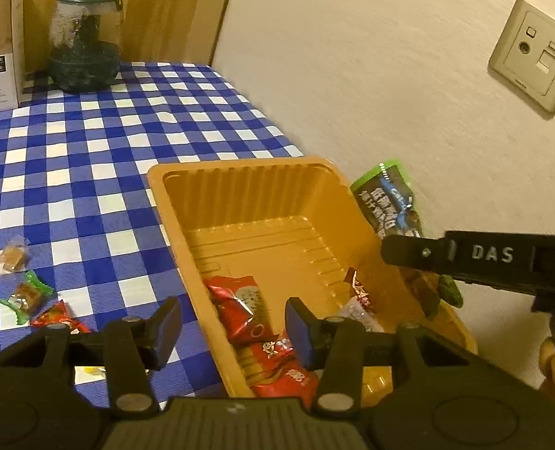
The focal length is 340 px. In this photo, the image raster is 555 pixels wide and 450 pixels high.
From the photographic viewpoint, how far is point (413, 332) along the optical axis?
3.62 inches

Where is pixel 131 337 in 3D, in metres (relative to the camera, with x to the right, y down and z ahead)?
(-0.038, 0.030, 0.083)

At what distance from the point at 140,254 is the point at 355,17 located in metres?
0.394

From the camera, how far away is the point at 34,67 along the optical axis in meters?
0.463

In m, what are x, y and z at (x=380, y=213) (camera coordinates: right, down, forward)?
(0.073, -0.008, 0.236)

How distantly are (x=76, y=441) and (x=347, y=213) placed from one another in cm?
34.8

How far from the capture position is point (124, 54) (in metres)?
0.564

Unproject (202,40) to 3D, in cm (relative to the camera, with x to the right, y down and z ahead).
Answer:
(-14.9, -39.1, 63.8)

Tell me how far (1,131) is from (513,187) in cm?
62.1

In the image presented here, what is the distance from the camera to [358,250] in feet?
1.171

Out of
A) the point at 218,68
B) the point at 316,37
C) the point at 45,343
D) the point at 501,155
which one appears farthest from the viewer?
the point at 218,68

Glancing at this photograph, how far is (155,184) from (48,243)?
0.122 meters

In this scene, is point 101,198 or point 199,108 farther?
point 199,108

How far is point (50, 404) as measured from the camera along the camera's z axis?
4.9 cm

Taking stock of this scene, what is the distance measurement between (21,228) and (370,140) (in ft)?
1.361

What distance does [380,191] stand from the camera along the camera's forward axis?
23.4cm

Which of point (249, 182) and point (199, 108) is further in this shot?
point (199, 108)

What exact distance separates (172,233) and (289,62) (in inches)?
15.25

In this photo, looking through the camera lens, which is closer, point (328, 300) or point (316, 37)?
point (328, 300)

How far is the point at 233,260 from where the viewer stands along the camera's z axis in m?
0.331

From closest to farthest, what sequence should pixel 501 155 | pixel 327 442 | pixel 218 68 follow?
pixel 327 442, pixel 501 155, pixel 218 68

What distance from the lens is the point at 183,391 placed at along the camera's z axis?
8.87 inches

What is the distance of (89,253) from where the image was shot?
0.279 metres
